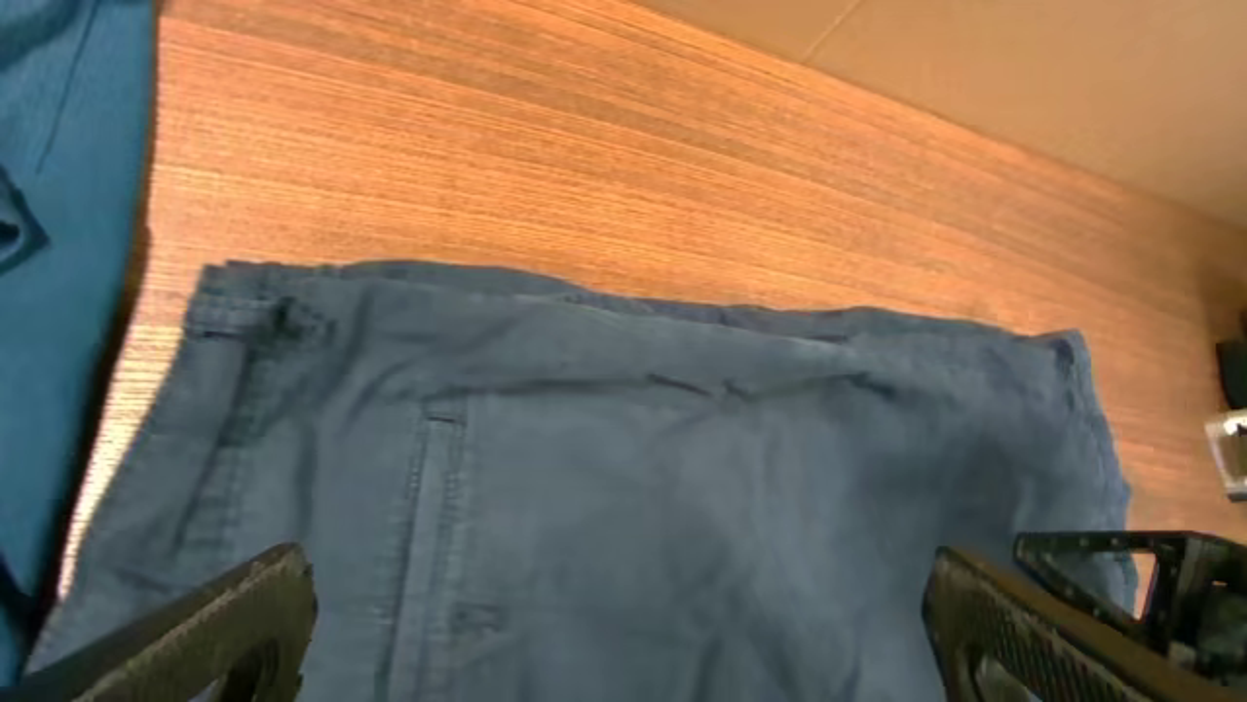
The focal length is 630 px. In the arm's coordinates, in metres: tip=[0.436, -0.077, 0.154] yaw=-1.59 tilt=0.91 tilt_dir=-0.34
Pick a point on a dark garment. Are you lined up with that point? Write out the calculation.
Dark garment: pixel (620, 498)
Spot straight below the gripper: (455, 594)
Error right in the picture ≈ 0.066 m
Error up in the picture ≈ 0.041 m
Picture right, in the arm's axes = (cos(yaw), sin(yaw)) = (cos(-1.59), sin(-1.59)) = (-0.019, -1.000)
Picture up, in the arm's axes = (-sin(yaw), cos(yaw)) = (1.000, -0.019)
Move = error right × picture right + error up × picture up = 0.066 × (-0.019, -1.000) + 0.041 × (1.000, -0.019) = (0.040, -0.067) m
Target = tip + move = (0.436, -0.077) + (0.040, -0.067) = (0.476, -0.144) m
Length of the move = √(0.040² + (-0.067)²) = 0.078 m
Lined up (within 0.02 m)? 0.078 ≥ 0.02, so no
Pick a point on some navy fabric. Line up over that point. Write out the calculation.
Navy fabric: pixel (75, 41)
Spot straight below the gripper: (455, 594)
Error right in the picture ≈ -0.169 m
Error up in the picture ≈ 0.197 m
Picture right, in the arm's axes = (cos(yaw), sin(yaw)) = (cos(-1.59), sin(-1.59)) = (-0.019, -1.000)
Picture up, in the arm's axes = (-sin(yaw), cos(yaw)) = (1.000, -0.019)
Move = error right × picture right + error up × picture up = -0.169 × (-0.019, -1.000) + 0.197 × (1.000, -0.019) = (0.200, 0.165) m
Target = tip + move = (0.436, -0.077) + (0.200, 0.165) = (0.636, 0.088) m
Length of the move = √(0.200² + 0.165²) = 0.259 m
Lined up before moving (within 0.02 m)? 0.259 ≥ 0.02, so no
